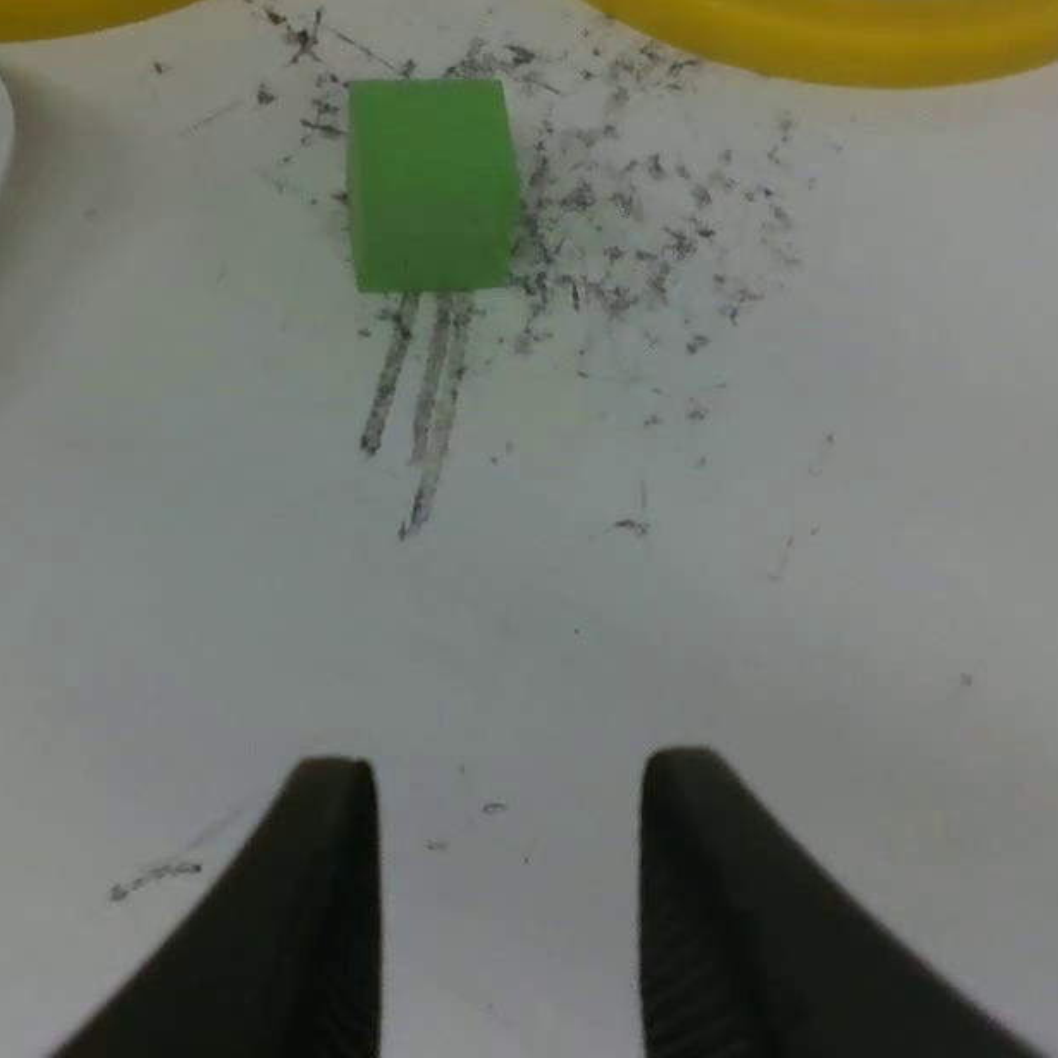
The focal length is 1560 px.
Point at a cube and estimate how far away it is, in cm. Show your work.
Position in the image: (429, 126)
Edge pixels: (433, 81), (433, 291)
Apparent size = 291 − 81 = 210 px
Actual size ≈ 4.6 cm
Depth = focal length × actual size ÷ apparent size = 1560 × 4.6 ÷ 210 = 34.2 cm
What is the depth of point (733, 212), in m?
0.38
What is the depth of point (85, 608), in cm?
30.9
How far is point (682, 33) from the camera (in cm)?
40.6
